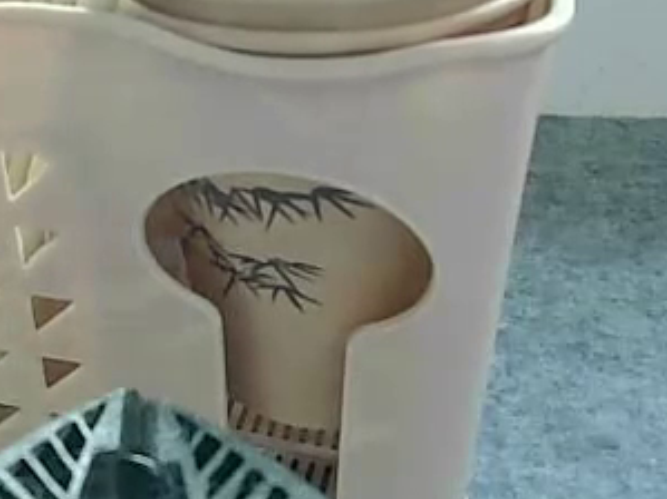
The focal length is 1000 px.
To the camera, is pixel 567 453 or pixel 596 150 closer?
pixel 567 453

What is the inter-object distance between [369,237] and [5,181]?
64 millimetres

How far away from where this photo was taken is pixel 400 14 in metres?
0.143

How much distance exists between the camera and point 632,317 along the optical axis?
350mm

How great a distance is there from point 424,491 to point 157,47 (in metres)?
0.104

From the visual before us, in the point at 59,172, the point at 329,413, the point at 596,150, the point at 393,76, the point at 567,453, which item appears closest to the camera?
the point at 393,76

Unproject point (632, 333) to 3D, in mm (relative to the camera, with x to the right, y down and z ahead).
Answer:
(96, 27, 343)

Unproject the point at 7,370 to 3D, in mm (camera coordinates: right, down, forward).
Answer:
(-66, 25, 200)

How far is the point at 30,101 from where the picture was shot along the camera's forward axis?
0.158 m

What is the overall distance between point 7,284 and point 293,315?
0.055 metres

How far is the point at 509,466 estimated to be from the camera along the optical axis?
0.291 metres

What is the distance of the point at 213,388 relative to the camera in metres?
0.191

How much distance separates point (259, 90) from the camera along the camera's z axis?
14.8 cm

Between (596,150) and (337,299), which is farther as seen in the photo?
(596,150)

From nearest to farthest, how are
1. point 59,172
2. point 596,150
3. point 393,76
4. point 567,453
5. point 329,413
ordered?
point 393,76 → point 59,172 → point 329,413 → point 567,453 → point 596,150

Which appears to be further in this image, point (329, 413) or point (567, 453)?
point (567, 453)

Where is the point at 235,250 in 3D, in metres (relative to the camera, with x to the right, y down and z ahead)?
(-0.017, 0.000, 0.176)

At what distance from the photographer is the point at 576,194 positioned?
414 millimetres

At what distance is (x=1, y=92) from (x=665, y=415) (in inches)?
8.97

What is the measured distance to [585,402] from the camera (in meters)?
0.315

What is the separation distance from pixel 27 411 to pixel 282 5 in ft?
0.361

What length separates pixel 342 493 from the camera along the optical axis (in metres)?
0.203

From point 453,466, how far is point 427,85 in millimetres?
87
